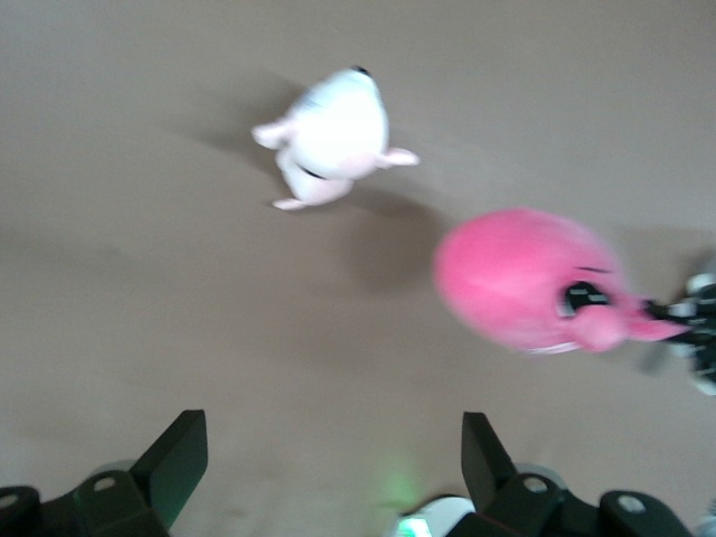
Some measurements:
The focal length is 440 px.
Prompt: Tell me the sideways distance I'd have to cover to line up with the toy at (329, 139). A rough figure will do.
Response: Roughly 2 cm to the left for the toy at (329, 139).

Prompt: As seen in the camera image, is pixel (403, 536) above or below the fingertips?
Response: In the camera image, pixel (403, 536) is below the fingertips.

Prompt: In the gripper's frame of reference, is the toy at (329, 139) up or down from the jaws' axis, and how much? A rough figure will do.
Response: The gripper's vertical error to the toy at (329, 139), expressed in its own frame, is 17 cm up.

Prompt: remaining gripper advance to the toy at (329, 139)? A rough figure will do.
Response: About 28 cm along the axis.

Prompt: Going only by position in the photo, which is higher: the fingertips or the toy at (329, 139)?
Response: In the photo, the toy at (329, 139) appears higher than the fingertips.

